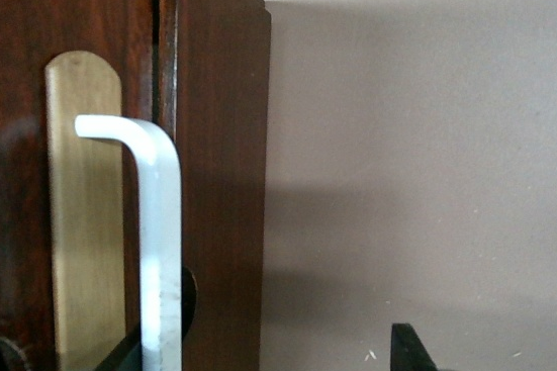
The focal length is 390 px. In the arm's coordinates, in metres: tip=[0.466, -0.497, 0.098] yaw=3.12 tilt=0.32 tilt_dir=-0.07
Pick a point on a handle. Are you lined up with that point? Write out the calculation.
Handle: pixel (161, 282)
Going straight down, the gripper lands at: (336, 274)
Offset right in the image ≈ -0.022 m
Offset up in the image ≈ 0.037 m, ignoring height (the point only appears below the landing spot because of the viewpoint)
Image right, in the arm's axes = (cos(yaw), sin(yaw)) = (cos(3.12), sin(3.12)) = (-1.000, 0.022)
Image up, in the arm's axes = (-sin(yaw), cos(yaw)) = (-0.022, -1.000)
Move = offset right × image right + offset up × image up = -0.022 × (-1.000, 0.022) + 0.037 × (-0.022, -1.000) = (0.021, -0.037) m
Goal = tip + move = (0.466, -0.497) + (0.021, -0.037) = (0.487, -0.534) m
Length of the move = √(0.021² + (-0.037)²) = 0.043 m
Lined up (within 0.02 m)? 0.043 ≥ 0.02, so no
